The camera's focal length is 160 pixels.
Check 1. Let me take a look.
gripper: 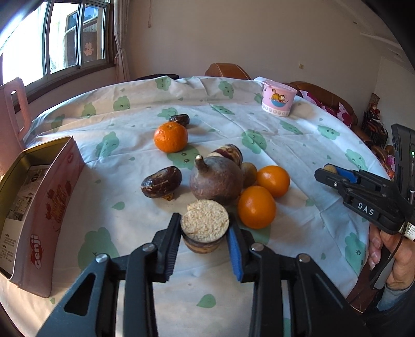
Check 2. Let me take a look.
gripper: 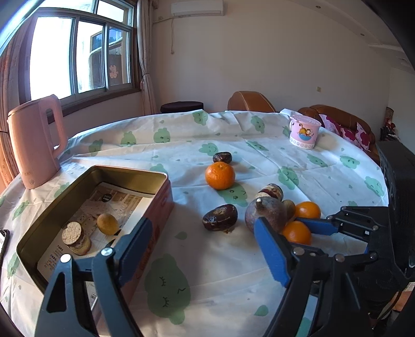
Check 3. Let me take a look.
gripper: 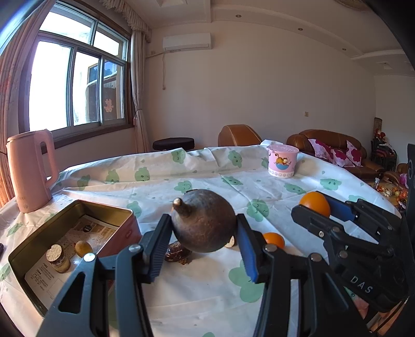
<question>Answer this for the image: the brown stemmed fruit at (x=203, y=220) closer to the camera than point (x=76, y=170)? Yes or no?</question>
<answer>Yes</answer>
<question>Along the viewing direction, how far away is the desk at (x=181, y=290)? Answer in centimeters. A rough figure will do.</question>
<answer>14 cm</answer>
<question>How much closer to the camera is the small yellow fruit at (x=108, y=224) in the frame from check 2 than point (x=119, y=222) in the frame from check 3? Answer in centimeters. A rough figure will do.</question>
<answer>7 cm</answer>
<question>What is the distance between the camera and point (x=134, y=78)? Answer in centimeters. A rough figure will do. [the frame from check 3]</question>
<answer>184 cm</answer>
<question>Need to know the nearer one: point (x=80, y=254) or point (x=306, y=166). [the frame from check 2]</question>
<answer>Point (x=80, y=254)</answer>
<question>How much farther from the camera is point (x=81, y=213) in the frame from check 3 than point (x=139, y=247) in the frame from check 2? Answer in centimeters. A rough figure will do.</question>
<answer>15 cm</answer>
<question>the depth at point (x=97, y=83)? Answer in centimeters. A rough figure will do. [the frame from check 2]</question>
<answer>123 cm</answer>
